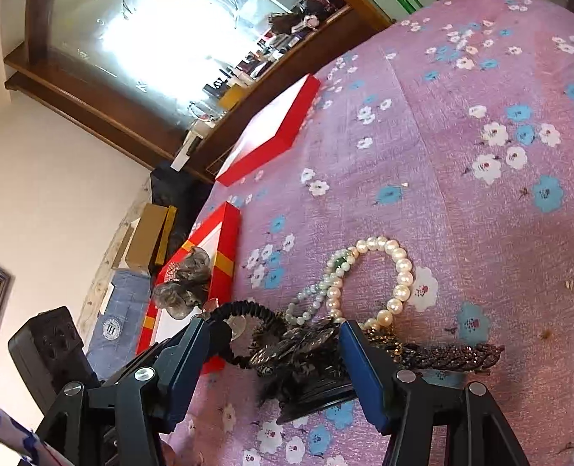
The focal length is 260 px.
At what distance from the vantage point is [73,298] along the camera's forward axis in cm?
118.4

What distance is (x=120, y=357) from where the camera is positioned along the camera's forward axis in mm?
1093

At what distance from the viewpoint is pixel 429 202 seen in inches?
6.38

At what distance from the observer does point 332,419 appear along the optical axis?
12.5cm

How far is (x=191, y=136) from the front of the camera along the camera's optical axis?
1.187m

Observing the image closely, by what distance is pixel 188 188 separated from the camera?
4.650 ft

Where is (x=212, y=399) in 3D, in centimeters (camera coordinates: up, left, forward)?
(-16.7, 7.4, 21.6)

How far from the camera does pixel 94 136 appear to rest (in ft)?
4.424

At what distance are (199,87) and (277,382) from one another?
1285 millimetres

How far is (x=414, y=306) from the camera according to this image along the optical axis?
13.3cm

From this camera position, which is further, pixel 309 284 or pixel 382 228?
pixel 309 284

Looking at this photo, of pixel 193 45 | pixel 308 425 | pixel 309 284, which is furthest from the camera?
pixel 193 45

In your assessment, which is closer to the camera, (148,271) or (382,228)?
(382,228)

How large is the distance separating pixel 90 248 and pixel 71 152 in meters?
0.684

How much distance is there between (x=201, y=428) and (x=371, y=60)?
0.599 metres

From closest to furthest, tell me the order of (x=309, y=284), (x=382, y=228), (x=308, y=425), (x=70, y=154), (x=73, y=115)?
(x=308, y=425), (x=382, y=228), (x=309, y=284), (x=73, y=115), (x=70, y=154)

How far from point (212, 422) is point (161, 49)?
1380mm

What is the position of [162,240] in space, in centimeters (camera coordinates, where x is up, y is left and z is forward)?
(-2.7, 62.0, 119.6)

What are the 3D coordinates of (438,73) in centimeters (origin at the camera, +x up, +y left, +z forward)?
(18.8, -17.6, 22.2)

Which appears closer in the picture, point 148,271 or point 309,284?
point 309,284

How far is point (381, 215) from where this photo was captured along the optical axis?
19.1 centimetres

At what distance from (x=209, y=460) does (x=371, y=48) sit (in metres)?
0.690

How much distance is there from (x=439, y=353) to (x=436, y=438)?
0.144 feet
